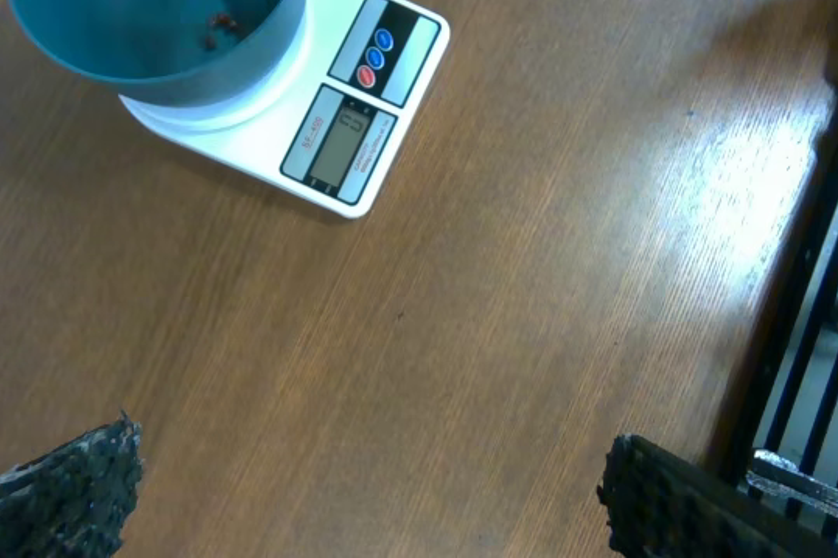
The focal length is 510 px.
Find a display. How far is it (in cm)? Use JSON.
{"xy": [350, 128], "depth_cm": 33.1}
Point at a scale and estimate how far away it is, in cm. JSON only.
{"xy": [308, 131], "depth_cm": 33.0}
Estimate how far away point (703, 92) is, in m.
0.337
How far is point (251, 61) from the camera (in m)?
0.278
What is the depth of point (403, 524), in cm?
30.7
